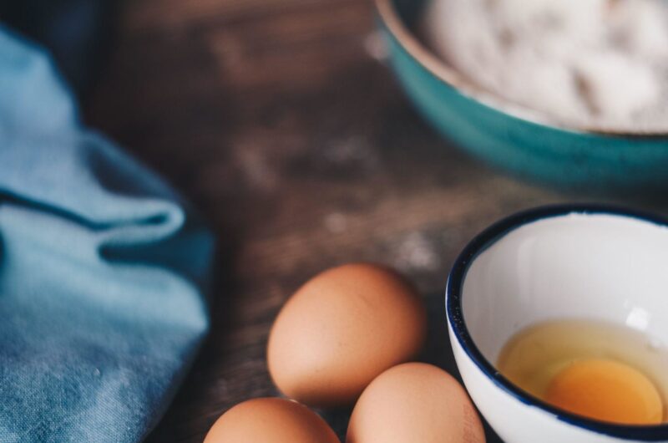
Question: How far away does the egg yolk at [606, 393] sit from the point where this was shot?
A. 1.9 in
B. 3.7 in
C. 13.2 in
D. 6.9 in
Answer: C.

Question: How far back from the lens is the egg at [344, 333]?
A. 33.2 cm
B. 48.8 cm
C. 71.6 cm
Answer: A.

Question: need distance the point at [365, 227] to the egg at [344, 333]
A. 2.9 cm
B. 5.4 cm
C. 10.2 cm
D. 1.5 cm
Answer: C.

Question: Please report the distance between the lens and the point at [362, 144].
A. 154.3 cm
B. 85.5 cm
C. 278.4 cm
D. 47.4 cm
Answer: D.

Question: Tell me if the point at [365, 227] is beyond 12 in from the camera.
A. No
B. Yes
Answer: B.

